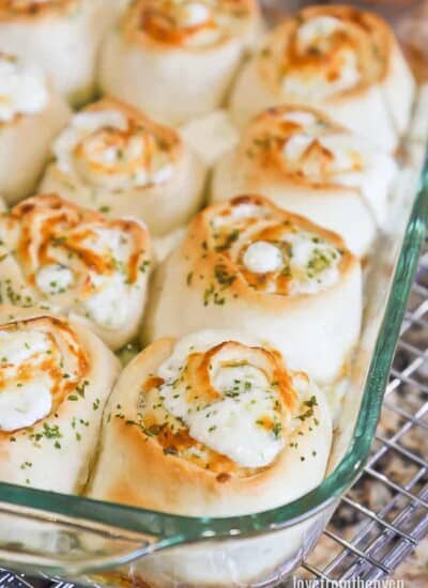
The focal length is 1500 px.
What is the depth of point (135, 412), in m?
0.471
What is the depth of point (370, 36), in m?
0.629
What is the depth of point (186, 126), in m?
0.627
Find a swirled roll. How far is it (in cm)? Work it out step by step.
Position in the image: (212, 429)
Edge pixels: (103, 439), (330, 418)
Size in the image = √((330 − 103)² + (439 − 418)²) = 228 px
Real size ≈ 7.0 cm
Distance = focal length × real size / size in the image = 1500 × 7.0 / 228 = 46.1 cm
